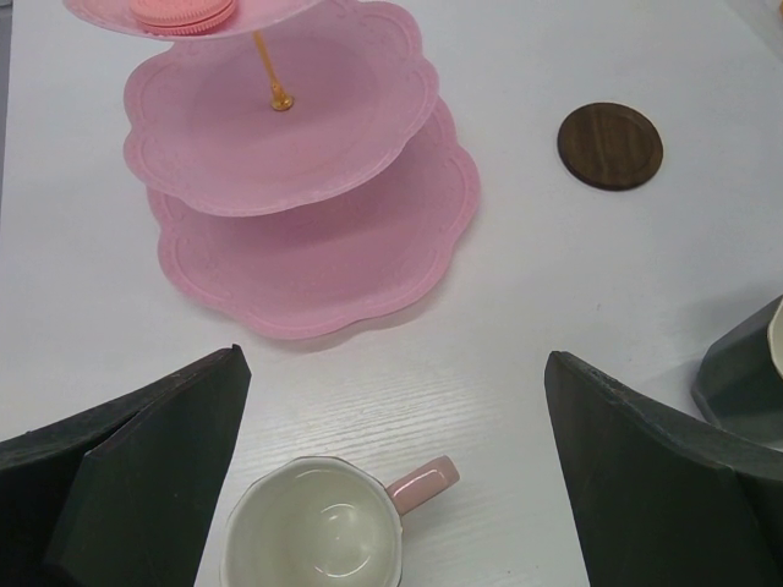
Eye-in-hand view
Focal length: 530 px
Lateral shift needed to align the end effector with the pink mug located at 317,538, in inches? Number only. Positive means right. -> -2.2
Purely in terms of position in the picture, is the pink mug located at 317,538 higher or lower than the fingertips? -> lower
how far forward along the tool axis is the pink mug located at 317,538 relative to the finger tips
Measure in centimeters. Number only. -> 0.8
